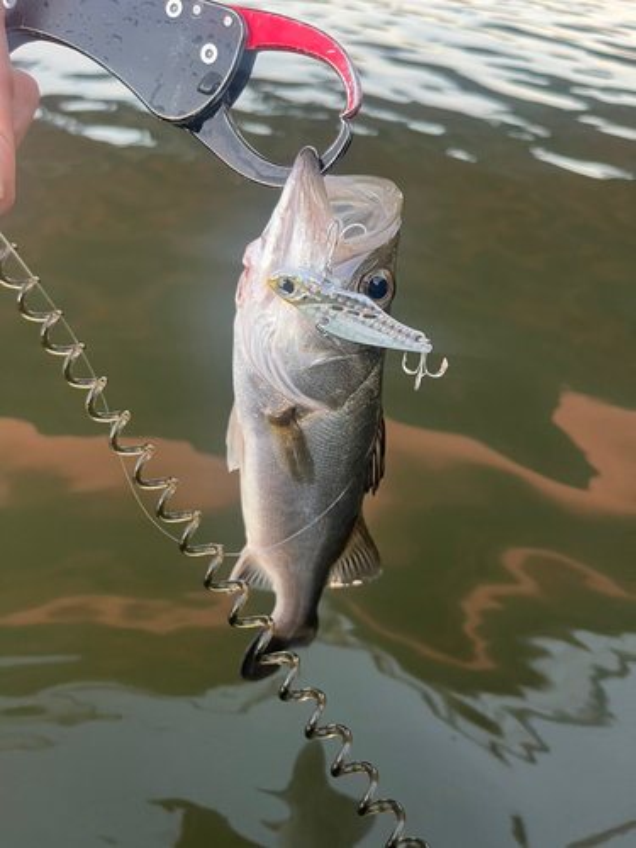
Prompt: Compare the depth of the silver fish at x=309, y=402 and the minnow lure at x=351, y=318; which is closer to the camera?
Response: The closer one is the minnow lure.

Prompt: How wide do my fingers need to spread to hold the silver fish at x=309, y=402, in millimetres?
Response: It's about 67 mm across.

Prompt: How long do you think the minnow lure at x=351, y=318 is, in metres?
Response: Probably 0.078 m.

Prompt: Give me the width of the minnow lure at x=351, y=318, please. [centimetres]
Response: Around 1.9 cm, I'd say.

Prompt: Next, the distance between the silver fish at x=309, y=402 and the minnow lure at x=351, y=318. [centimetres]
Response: Roughly 8.8 cm in a straight line.

